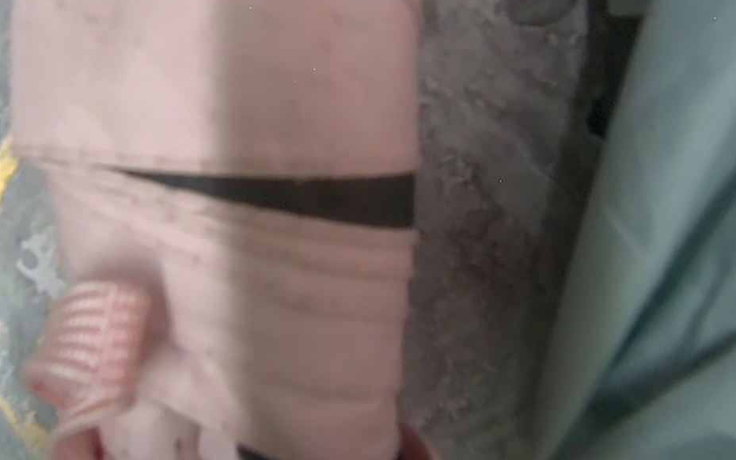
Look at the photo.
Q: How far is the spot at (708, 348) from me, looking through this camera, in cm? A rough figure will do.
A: 8 cm
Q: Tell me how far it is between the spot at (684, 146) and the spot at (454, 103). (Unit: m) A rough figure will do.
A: 0.04 m
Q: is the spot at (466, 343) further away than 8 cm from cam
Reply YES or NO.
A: YES
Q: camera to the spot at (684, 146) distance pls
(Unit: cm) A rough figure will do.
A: 7 cm
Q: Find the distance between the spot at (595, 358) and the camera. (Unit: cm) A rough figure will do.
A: 8 cm
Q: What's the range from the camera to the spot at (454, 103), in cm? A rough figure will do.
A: 10 cm
